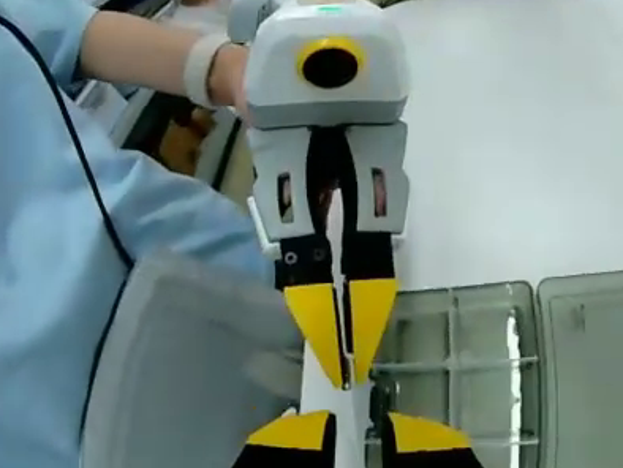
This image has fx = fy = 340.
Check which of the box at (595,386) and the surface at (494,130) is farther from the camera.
the surface at (494,130)
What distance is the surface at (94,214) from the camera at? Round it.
8 in
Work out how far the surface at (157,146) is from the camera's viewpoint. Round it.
61 in
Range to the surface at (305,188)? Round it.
6 in
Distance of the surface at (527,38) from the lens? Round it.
14 in
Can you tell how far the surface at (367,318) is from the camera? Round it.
5 in
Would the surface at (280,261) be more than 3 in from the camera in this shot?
yes
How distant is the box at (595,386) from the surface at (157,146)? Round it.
71 in
